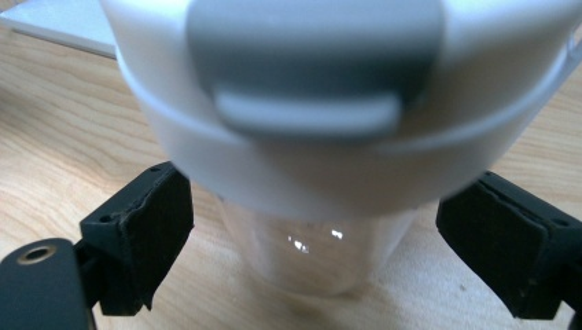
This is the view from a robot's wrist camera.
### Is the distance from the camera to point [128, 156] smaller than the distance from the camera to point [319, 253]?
No

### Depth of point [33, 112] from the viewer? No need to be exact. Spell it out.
Two hundred millimetres

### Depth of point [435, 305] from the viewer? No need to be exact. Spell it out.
One hundred eighteen millimetres

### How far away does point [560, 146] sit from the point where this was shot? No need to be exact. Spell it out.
One hundred sixty-four millimetres

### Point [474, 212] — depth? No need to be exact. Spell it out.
Seventy-seven millimetres

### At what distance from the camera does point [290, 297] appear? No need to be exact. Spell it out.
One hundred twenty-three millimetres

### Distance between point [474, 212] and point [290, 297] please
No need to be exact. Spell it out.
Seventy-eight millimetres

